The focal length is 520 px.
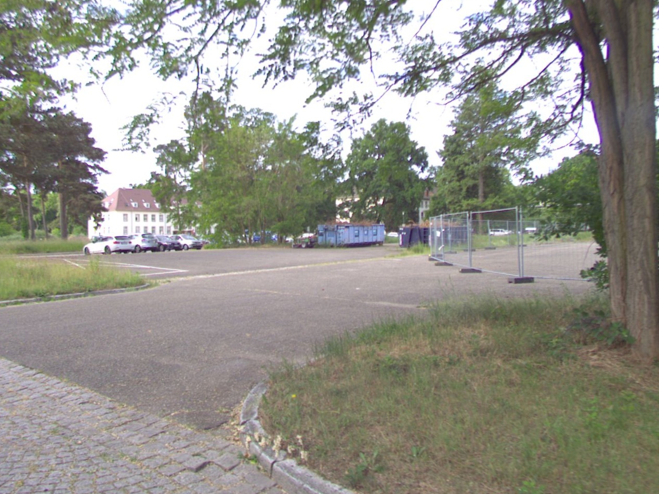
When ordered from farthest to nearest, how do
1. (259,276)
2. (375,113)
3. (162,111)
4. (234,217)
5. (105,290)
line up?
(234,217) → (259,276) → (105,290) → (375,113) → (162,111)

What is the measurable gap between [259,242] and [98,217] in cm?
2342

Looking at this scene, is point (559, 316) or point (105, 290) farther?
point (105, 290)

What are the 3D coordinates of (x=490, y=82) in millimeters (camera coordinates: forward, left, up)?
(4165, -1255, 1263)

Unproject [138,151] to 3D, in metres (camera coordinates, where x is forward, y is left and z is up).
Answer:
(4.84, 1.85, 0.90)

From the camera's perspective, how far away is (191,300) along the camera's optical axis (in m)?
11.4

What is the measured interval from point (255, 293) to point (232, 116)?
28.8 ft

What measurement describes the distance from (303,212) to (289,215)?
169 centimetres

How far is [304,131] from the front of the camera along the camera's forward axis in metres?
5.23

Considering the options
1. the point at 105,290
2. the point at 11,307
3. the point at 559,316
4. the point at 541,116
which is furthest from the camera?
the point at 105,290

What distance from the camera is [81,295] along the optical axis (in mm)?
12734

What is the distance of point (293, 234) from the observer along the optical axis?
40.7 metres

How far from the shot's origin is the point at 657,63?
184 inches

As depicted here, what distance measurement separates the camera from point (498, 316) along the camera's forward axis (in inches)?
287

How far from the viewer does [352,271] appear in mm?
19903

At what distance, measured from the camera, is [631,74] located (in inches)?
191

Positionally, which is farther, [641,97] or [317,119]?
[317,119]

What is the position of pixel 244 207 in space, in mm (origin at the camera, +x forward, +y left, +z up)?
(36518, 6090, 2779)

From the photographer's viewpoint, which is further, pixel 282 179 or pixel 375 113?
pixel 282 179

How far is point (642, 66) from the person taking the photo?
4727 mm

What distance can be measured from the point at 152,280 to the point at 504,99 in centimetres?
1288

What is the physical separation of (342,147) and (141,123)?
79.0 inches

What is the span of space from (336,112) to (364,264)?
64.1 feet
